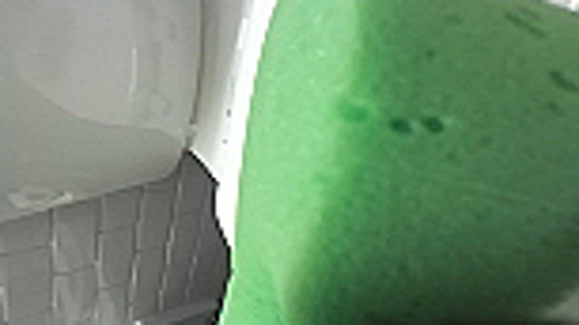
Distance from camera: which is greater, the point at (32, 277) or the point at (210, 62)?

The point at (32, 277)

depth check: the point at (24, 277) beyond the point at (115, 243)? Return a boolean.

False

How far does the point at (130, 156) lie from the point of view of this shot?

421 mm

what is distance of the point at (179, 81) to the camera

413 mm

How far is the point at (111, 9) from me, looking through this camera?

338 mm

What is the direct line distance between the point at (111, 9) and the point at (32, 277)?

559 mm

